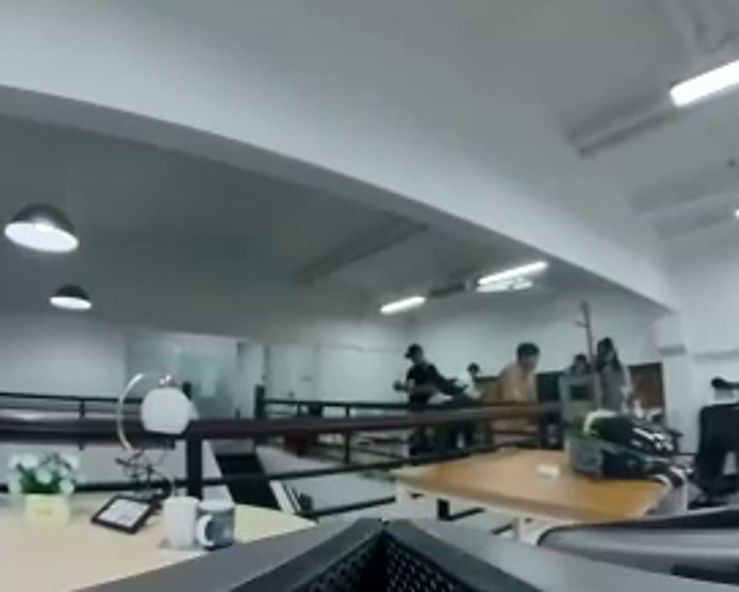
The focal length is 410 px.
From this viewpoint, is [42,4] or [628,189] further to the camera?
[628,189]

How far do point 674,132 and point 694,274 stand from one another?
2295 mm

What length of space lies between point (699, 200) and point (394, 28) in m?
3.997

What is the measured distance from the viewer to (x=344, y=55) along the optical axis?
215.4 centimetres

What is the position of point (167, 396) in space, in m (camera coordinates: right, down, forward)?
(-0.525, 0.259, 0.989)

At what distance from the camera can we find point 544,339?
5.618 metres

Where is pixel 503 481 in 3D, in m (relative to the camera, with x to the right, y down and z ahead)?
(0.494, 0.681, 1.393)

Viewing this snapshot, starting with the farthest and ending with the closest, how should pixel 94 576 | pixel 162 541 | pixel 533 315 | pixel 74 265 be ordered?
pixel 533 315
pixel 74 265
pixel 162 541
pixel 94 576

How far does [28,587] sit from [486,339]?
597.0 cm

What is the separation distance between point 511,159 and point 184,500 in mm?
3008

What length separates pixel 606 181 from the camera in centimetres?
409.7

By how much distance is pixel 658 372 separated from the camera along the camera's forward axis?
192.65 inches

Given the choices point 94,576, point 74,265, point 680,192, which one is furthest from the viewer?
point 74,265

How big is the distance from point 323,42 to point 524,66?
1.843 meters

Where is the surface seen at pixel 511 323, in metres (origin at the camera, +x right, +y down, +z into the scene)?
(2.092, 0.393, 5.888)

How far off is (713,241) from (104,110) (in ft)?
20.803

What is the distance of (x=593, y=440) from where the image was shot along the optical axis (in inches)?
56.01

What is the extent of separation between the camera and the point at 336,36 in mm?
2158

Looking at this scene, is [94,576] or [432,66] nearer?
[94,576]

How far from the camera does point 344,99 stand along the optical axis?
81.78 inches

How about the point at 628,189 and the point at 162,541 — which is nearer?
the point at 162,541

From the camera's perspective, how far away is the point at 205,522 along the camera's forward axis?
0.713m

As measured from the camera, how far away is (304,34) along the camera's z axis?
6.605 ft
